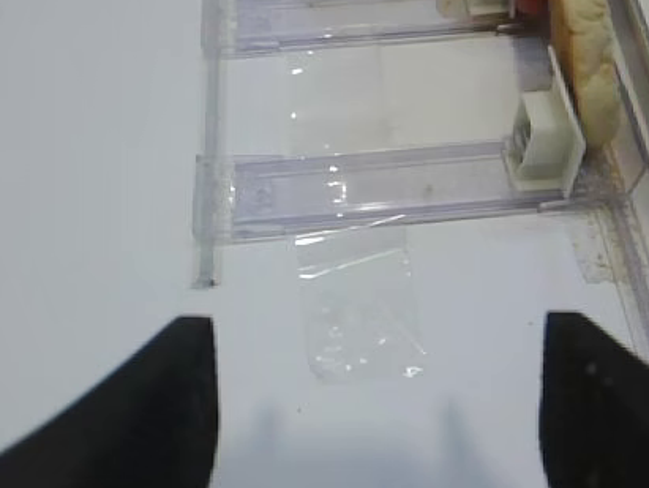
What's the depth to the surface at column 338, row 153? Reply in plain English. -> Depth: 33.5 cm.
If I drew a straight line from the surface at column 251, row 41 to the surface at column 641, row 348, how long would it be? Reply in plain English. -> Approximately 22.3 cm.
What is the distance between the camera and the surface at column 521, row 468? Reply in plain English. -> 26.6 cm or so.
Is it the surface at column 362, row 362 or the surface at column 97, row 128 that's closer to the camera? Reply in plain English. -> The surface at column 362, row 362, it seems.
